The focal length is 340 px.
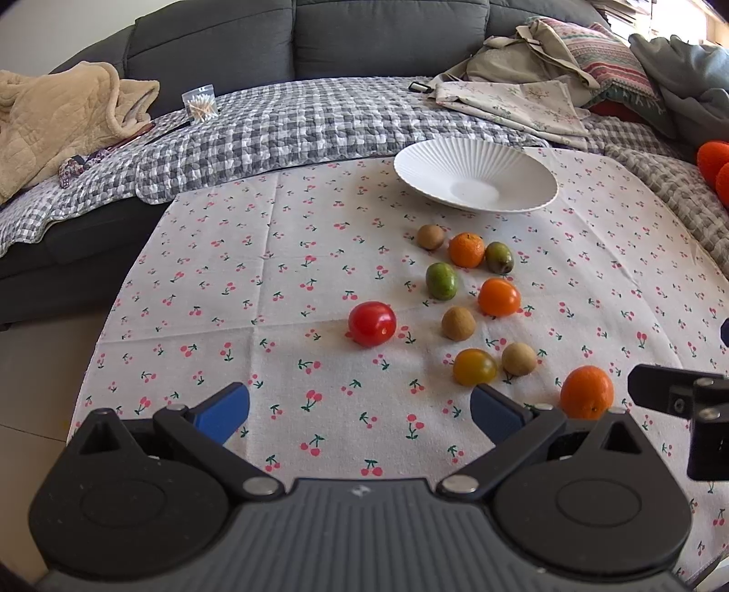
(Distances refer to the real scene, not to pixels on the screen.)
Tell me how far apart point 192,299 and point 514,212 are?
0.35 meters

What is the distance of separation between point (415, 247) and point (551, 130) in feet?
1.42

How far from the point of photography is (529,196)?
37.8 centimetres

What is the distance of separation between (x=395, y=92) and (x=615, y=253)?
57.8cm

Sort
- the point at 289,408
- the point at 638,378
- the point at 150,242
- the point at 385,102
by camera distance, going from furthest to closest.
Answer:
the point at 385,102 > the point at 150,242 > the point at 289,408 > the point at 638,378

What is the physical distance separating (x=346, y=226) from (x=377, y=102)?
0.34 metres

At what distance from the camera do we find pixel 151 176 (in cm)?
49.5

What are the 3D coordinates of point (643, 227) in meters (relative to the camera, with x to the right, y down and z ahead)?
(0.408, -0.114, 0.353)

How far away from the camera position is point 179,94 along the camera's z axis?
2.602 ft

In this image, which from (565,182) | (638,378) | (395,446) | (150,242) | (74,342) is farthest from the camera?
(74,342)

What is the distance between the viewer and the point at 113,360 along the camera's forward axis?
27.8cm

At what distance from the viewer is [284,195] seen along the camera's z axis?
454 mm

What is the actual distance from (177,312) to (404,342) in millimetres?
230

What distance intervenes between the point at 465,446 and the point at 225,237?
0.36 metres

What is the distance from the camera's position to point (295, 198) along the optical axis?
44.5 cm

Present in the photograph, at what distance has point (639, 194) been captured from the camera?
1.283 feet

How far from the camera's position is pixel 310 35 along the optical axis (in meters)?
0.76

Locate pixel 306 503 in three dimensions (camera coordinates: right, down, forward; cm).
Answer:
(-1.0, 3.6, 5.5)

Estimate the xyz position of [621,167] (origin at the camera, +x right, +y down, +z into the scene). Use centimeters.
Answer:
(47.4, -25.3, 44.2)

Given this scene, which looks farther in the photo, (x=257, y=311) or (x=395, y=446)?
(x=257, y=311)

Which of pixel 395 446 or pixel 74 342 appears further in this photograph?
pixel 74 342

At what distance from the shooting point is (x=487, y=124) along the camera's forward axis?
0.51m

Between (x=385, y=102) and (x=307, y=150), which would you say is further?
(x=385, y=102)
